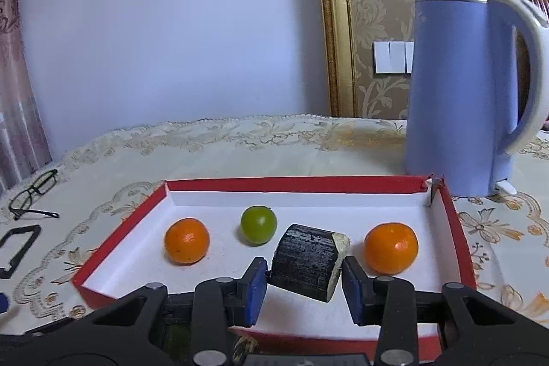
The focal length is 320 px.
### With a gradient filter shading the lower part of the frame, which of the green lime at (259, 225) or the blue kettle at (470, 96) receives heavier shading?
The green lime.

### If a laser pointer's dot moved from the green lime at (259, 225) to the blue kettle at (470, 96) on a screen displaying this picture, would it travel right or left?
Right.

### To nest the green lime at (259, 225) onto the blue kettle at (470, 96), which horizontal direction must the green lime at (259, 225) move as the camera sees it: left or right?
Right.

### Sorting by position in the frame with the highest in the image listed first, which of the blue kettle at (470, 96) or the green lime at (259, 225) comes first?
The blue kettle.

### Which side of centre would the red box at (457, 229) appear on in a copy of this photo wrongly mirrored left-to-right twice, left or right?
Right.

